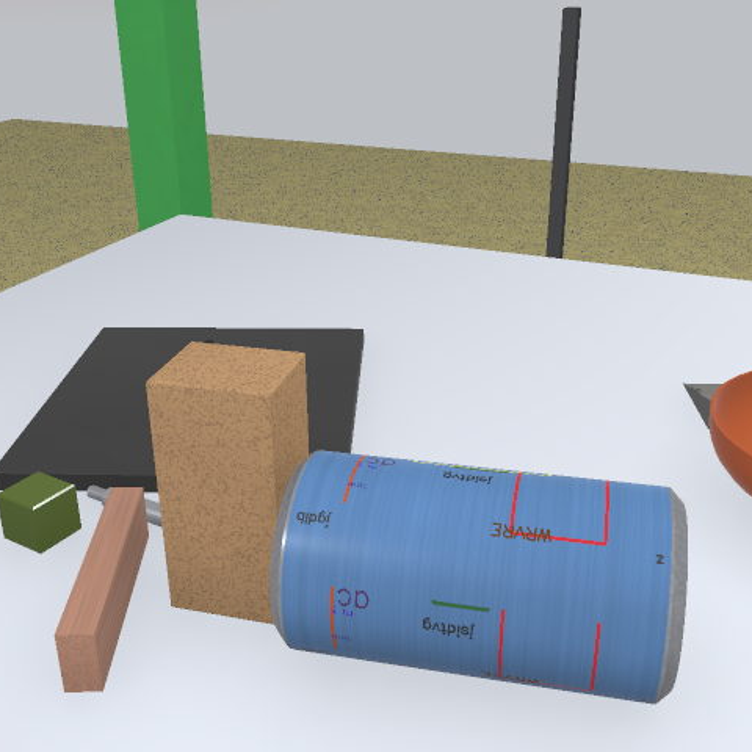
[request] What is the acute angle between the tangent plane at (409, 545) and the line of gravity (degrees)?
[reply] around 43 deg
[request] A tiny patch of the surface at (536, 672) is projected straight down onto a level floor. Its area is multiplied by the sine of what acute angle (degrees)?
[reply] around 22 deg
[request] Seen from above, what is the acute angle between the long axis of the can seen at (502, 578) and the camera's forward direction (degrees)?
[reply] around 77 deg
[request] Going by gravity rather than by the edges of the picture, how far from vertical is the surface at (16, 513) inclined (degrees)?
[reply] around 1 deg
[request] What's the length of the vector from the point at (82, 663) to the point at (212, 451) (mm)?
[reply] around 78 mm
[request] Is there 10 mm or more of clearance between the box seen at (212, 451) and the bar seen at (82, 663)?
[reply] yes
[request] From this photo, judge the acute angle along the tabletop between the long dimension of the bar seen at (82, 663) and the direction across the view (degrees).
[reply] around 87 deg
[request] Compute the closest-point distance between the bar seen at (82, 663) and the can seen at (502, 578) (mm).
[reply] around 56 mm
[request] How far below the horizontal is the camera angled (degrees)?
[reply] around 24 deg
